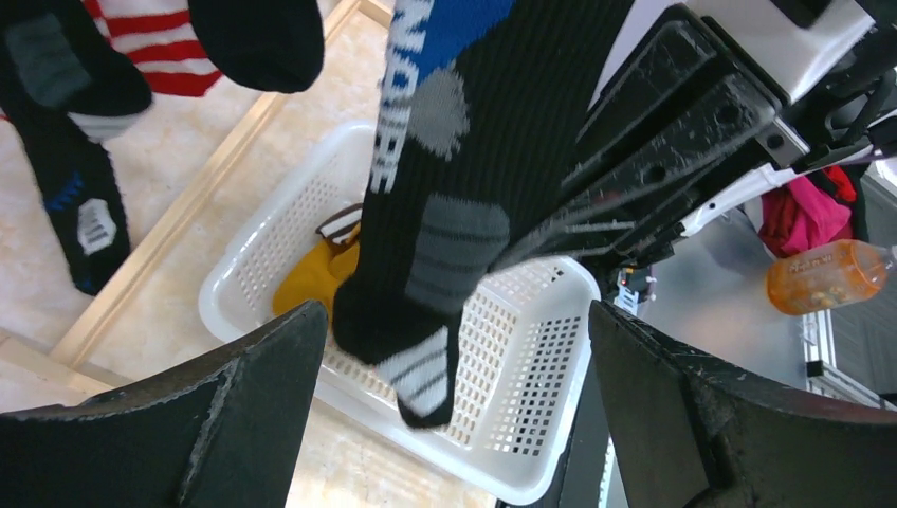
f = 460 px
claw tip to the white basket at pixel [525, 328] distance - 44.5 cm
